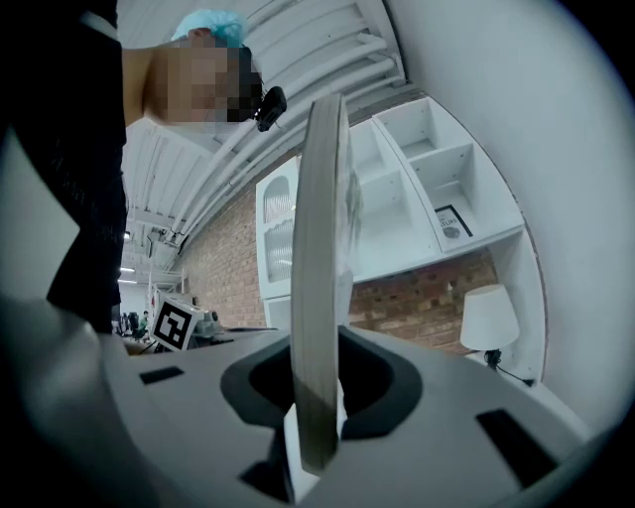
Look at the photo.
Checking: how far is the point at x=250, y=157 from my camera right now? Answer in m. Its depth is about 1.238 m.
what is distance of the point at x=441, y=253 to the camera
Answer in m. About 0.337 m from the camera.
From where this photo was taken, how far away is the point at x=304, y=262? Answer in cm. 6.0 cm or so.
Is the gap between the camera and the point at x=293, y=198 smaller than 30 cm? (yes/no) no
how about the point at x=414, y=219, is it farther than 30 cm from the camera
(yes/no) yes
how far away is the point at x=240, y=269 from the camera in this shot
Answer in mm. About 1302 mm.
